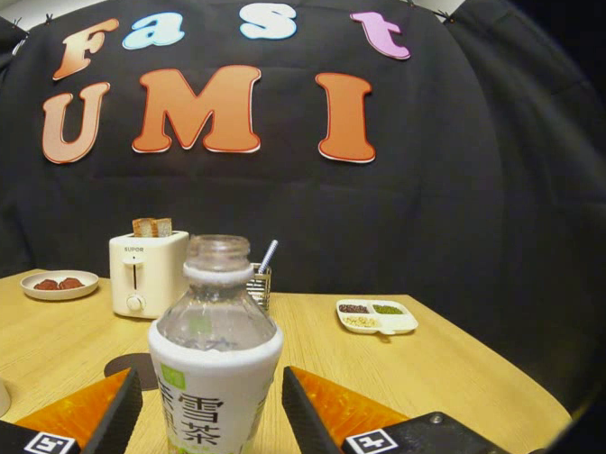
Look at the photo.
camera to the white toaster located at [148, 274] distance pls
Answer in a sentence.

The distance between the lens and the white toaster located at [148, 274] is 407 mm.

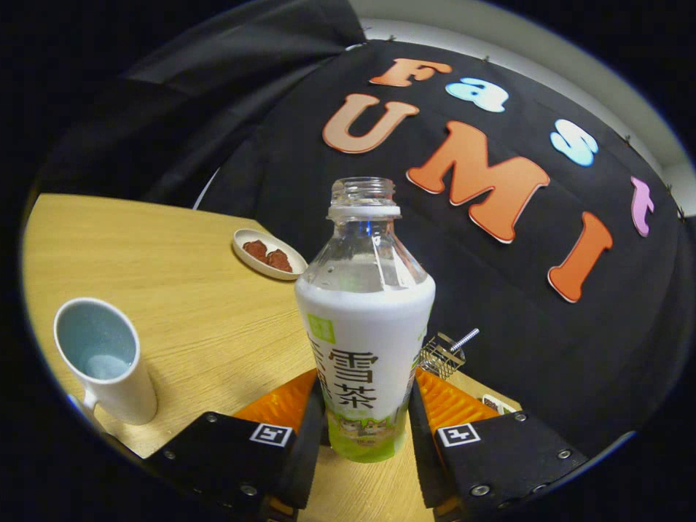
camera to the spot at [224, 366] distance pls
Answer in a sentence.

The distance between the lens and the spot at [224, 366] is 206 mm.

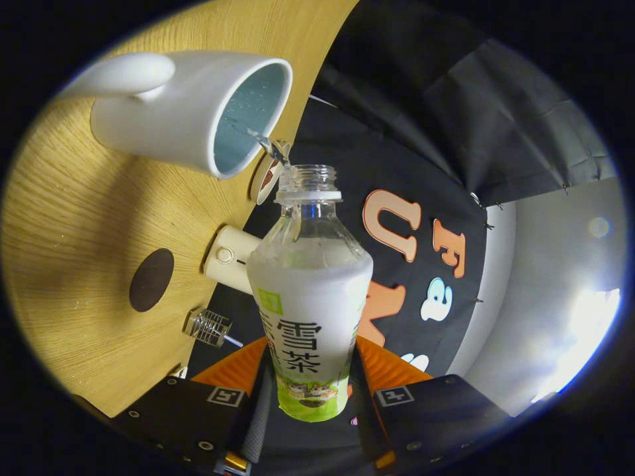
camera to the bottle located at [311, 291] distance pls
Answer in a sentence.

The distance between the lens and the bottle located at [311, 291] is 77 mm.

